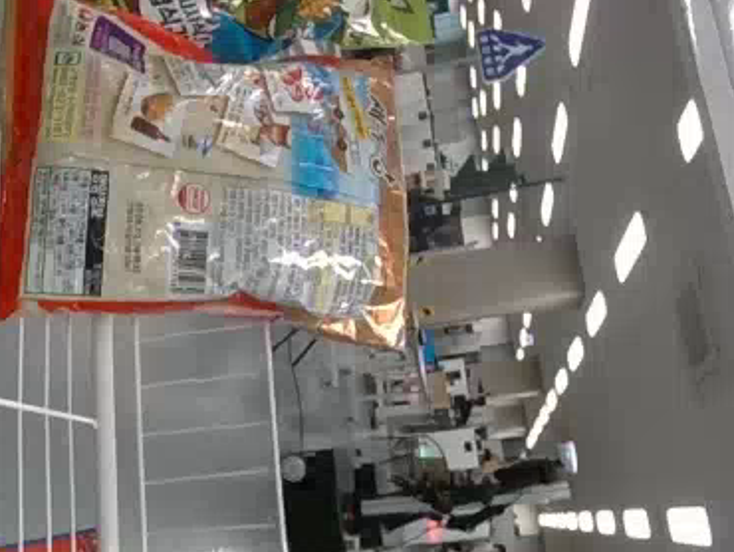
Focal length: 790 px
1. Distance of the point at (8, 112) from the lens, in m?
Somewhere near 0.360 metres.
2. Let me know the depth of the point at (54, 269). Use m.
I'd estimate 0.348 metres.
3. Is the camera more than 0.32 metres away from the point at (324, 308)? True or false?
true
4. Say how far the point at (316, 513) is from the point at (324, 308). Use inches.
142.7 inches or so.
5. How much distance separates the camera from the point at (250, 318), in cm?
Around 41.0 centimetres.
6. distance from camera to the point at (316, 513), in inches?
About 150.8 inches.
